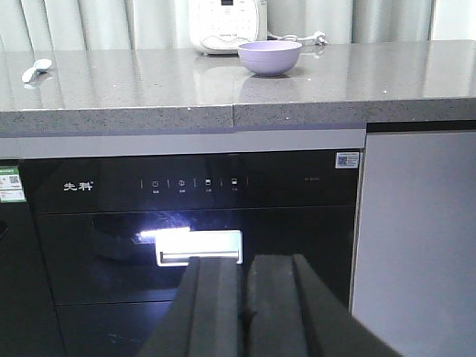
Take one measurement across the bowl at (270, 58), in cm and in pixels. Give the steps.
True span ≈ 11.6 cm
Endpoints: (240, 58), (297, 58)
Span in the image = 297 - 240 = 57 px
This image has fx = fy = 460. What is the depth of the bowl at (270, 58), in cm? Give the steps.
Depth = focal length × true span / span in the image = 460 × 11.6 / 57 = 93.6 cm
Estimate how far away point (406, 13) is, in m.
1.336
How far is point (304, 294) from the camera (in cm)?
9.5
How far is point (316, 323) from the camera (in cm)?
8.3
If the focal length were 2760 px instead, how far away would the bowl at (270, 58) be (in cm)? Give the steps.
Depth = focal length × true span / span in the image = 2760 × 11.6 / 57 = 561.7 cm
